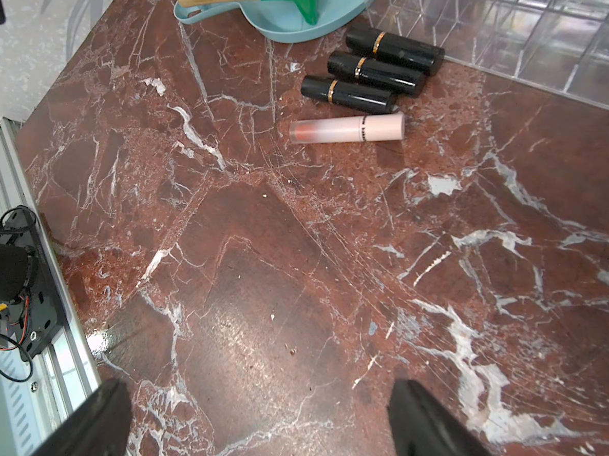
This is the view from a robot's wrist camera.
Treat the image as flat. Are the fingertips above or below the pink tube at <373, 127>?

below

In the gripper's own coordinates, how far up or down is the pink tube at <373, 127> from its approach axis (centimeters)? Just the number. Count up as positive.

1.3

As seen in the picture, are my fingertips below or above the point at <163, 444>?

above

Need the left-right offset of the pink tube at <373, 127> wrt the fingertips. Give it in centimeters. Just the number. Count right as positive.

8.6

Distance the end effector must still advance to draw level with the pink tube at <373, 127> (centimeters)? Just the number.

19.6

